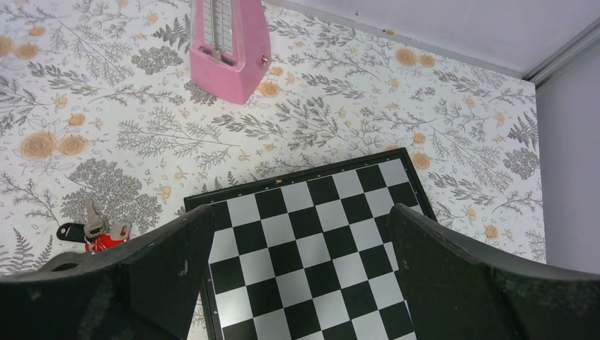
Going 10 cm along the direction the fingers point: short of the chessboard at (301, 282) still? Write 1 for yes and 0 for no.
0
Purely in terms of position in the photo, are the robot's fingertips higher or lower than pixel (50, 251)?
higher
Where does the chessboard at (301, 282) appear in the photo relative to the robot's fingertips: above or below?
below
